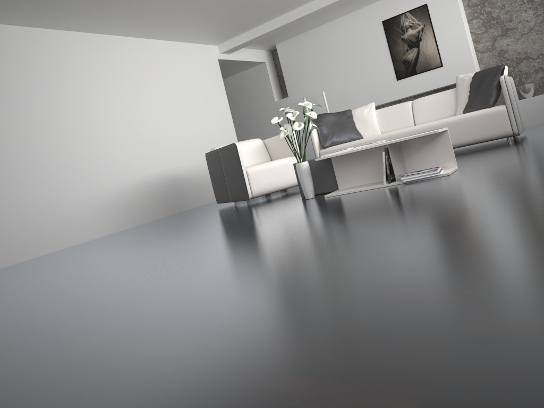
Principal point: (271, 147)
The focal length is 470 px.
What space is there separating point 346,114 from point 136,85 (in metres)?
2.83

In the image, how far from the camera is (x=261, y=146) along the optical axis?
5.63 meters

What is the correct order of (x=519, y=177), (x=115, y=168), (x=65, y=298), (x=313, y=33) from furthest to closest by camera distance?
(x=313, y=33), (x=115, y=168), (x=519, y=177), (x=65, y=298)

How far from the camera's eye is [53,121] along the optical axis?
17.2ft

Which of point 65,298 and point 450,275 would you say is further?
point 65,298

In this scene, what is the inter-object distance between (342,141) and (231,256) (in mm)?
3810

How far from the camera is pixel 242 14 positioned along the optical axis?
260 inches

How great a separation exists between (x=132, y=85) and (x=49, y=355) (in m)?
5.31

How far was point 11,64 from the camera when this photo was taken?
16.5 ft

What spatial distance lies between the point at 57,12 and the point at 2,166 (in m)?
1.74

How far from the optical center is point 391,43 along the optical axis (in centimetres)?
756

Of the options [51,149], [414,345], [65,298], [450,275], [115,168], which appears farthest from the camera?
[115,168]

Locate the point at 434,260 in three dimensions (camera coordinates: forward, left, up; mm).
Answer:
(1311, -455, -314)

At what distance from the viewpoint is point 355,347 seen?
0.88m

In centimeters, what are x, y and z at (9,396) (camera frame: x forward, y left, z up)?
(107, 60, -57)

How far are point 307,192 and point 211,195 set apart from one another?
3.37m

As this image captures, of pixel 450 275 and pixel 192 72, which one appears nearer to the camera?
pixel 450 275

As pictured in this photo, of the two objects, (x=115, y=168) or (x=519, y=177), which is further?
(x=115, y=168)

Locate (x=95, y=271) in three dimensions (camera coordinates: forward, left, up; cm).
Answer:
(272, 103, -72)

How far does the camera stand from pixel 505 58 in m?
6.91

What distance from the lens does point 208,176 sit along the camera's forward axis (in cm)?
706

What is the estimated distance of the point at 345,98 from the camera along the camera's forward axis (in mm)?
8128

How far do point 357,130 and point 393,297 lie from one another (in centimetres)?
486
